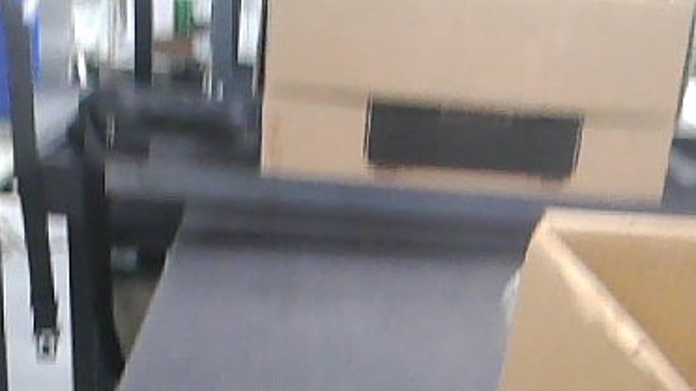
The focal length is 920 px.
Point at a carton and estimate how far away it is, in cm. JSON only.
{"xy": [406, 79], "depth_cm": 102.8}
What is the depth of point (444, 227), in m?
1.108
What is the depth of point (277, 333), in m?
0.866
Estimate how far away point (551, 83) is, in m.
1.061
